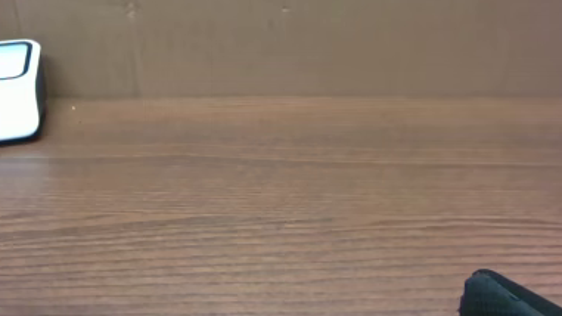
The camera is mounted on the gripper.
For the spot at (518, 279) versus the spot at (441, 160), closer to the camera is the spot at (518, 279).
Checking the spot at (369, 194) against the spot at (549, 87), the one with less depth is the spot at (369, 194).
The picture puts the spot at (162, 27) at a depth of 0.576 m.
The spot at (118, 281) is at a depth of 0.341 m.
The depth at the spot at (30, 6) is 0.560 m.
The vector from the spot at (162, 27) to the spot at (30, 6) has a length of 0.171 m.
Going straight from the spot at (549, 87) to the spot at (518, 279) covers 0.360 m.
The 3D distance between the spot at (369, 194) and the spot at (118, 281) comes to 0.224 m.
